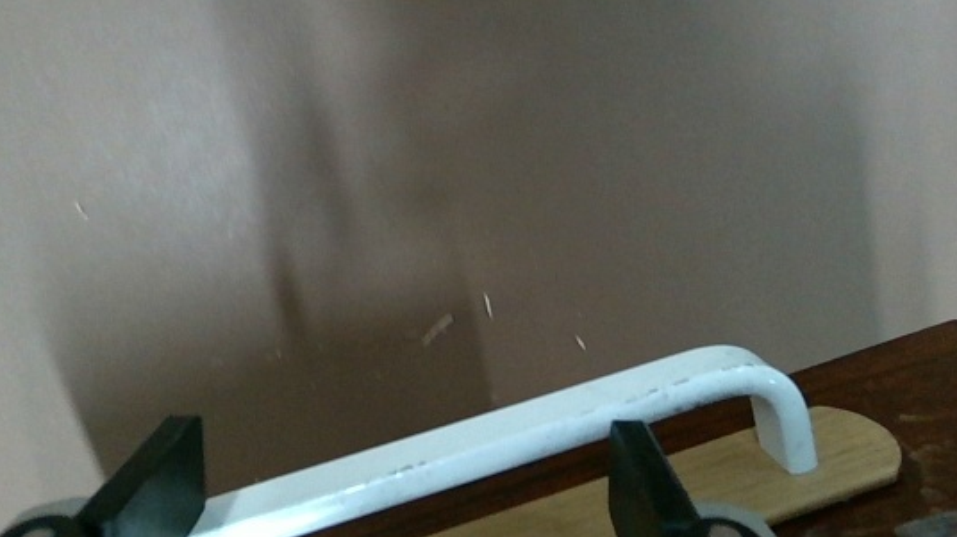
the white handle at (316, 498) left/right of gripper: left
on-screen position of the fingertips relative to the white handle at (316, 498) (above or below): above
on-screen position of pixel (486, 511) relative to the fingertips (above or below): below
